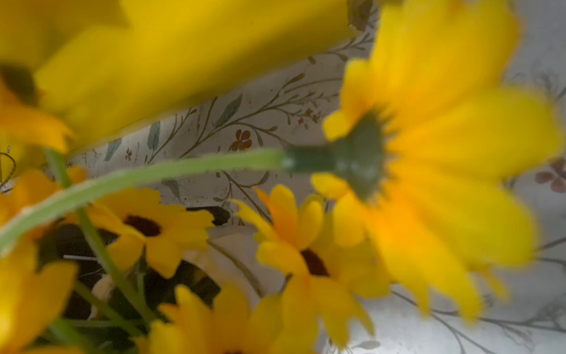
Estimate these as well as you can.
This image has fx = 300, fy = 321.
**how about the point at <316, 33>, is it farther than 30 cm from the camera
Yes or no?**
no

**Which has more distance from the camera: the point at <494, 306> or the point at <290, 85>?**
The point at <290, 85>, I'd say.

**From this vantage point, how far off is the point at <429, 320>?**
13.3 cm or so.

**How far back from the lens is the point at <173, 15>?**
Depth: 22.2 cm.

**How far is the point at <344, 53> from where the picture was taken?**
It's roughly 16.5 cm from the lens.

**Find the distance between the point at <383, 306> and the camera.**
Close to 14.5 cm.

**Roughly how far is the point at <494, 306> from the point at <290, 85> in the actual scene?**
Roughly 14.3 cm.

